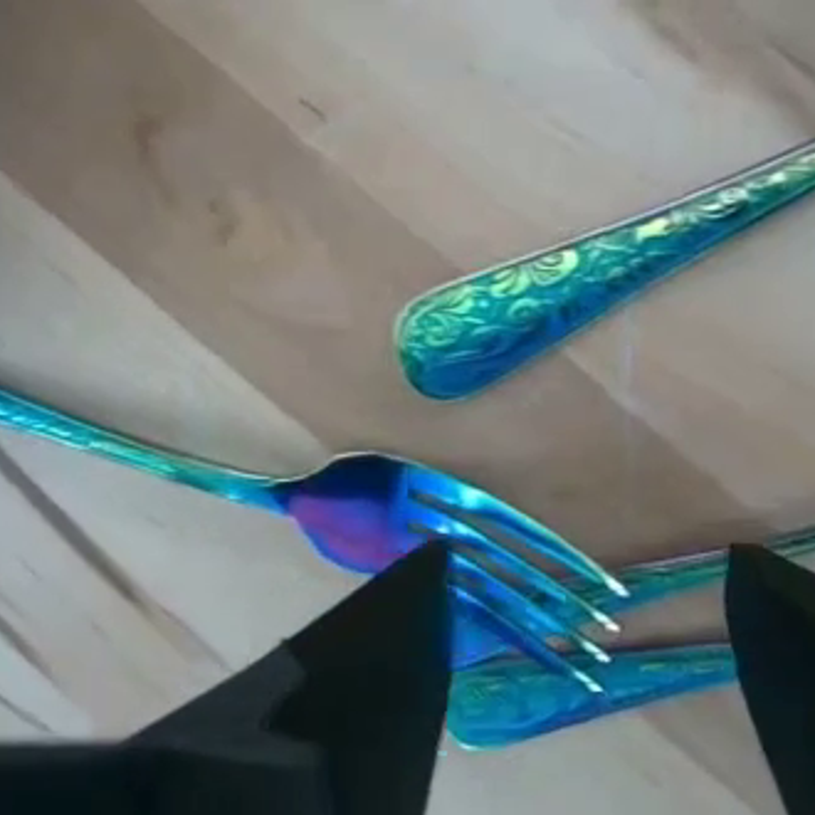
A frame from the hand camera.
The side-to-side move that centers the gripper on the slim iridescent handle at (480, 324) is 0.018 metres left.
